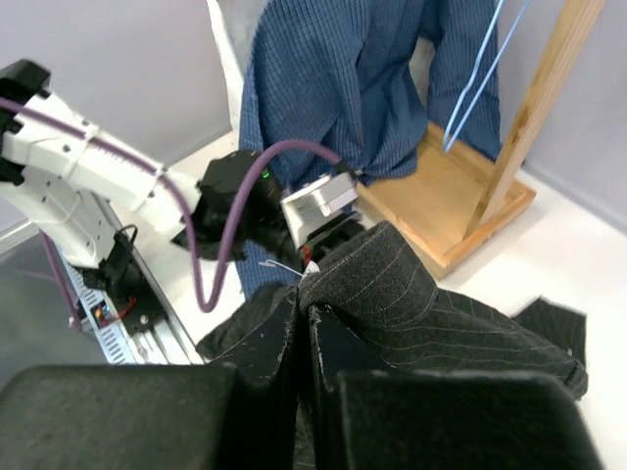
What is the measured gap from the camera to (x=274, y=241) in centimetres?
39.5

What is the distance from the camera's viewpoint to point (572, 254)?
66.6 centimetres

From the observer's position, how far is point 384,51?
68.1cm

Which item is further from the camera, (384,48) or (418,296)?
(384,48)

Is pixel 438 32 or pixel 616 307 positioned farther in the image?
pixel 438 32

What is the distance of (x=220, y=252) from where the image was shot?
0.378 meters

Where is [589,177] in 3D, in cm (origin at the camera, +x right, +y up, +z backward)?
(51.4, 11.3, -70.7)

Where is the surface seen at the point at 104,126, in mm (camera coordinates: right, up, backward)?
(-435, 232, -791)

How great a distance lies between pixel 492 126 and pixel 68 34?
0.820 meters

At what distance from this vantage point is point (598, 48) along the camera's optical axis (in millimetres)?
576

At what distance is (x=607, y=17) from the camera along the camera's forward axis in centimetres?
54.4

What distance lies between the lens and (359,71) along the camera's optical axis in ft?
2.271

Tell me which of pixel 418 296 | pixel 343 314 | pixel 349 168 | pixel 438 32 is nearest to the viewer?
pixel 343 314

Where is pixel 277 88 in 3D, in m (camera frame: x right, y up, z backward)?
(-0.048, 0.203, -0.518)

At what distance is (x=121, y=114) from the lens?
31.35 inches

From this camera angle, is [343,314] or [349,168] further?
[349,168]

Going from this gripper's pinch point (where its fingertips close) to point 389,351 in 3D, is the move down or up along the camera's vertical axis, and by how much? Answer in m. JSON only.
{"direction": "down", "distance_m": 0.026}

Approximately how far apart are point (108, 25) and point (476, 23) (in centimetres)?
65.1

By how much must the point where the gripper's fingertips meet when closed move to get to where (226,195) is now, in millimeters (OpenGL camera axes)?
(-76, 60, -203)

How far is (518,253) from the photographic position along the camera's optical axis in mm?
677

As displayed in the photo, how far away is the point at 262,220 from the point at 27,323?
57.5 cm

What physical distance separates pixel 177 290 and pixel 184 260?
6.1 centimetres

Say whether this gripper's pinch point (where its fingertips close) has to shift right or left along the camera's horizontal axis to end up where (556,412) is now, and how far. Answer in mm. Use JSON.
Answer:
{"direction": "right", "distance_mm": 24}

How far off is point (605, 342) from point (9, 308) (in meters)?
1.022

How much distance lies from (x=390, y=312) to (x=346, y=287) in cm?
2.7

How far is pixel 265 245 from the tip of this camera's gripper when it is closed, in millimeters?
263

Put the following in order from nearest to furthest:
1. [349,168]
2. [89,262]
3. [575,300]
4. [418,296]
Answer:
[418,296], [349,168], [89,262], [575,300]
